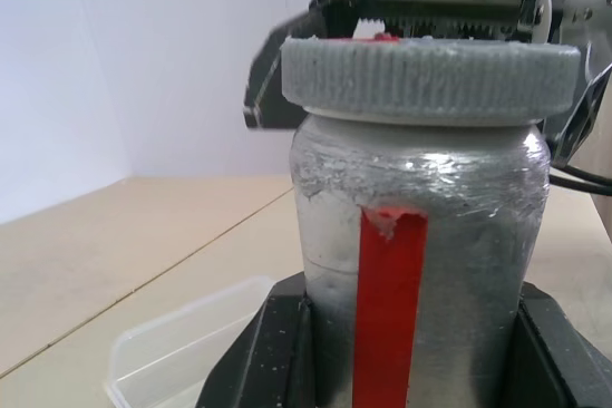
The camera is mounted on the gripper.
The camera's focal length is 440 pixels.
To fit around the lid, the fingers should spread 0.011 m.
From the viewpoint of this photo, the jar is 0.067 m away.
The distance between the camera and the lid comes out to 0.058 m.
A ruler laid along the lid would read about 0.043 m.
